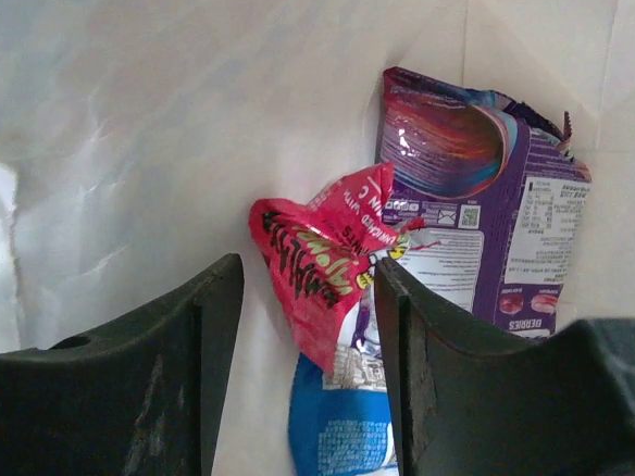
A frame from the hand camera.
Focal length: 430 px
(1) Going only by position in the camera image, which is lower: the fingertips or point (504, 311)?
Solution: In the camera image, point (504, 311) appears lower than the fingertips.
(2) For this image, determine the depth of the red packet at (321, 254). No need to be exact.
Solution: That's 16 centimeters.
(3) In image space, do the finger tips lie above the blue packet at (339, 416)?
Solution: Yes.
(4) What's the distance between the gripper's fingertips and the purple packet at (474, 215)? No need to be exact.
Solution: Looks like 11 centimeters.
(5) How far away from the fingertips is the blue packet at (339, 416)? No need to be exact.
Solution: I estimate 9 centimeters.
